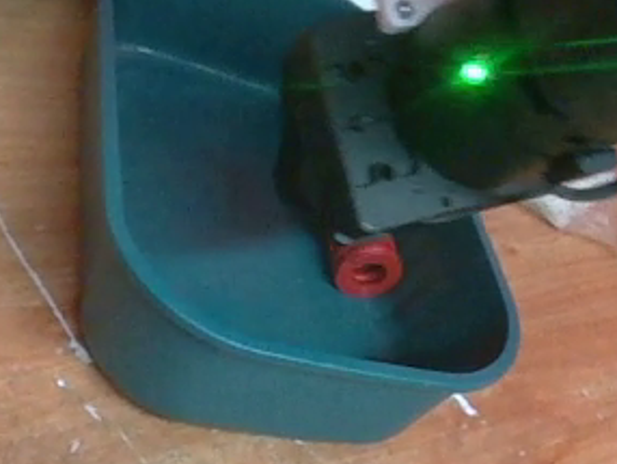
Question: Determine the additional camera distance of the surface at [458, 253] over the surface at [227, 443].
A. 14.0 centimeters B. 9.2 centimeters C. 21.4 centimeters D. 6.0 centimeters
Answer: D

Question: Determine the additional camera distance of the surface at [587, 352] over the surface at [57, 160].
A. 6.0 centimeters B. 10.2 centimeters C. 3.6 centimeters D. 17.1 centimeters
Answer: B

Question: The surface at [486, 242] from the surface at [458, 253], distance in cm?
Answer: 1.4 centimeters

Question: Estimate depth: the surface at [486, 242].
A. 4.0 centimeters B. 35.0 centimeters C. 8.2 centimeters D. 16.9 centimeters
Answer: B

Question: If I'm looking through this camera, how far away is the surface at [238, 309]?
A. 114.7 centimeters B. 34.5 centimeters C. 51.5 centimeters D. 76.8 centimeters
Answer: B

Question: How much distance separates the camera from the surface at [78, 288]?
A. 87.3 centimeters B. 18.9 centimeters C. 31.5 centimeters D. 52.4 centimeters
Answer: C

